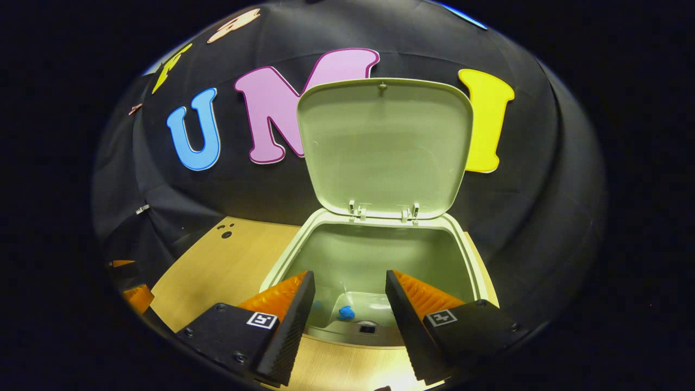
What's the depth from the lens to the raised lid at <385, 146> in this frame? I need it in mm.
183 mm

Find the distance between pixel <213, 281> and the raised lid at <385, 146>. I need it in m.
0.638 m

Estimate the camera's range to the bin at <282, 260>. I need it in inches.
6.5 in

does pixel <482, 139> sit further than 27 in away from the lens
no

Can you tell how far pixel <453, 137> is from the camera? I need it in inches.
6.0 in

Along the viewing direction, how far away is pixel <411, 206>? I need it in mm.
232 mm

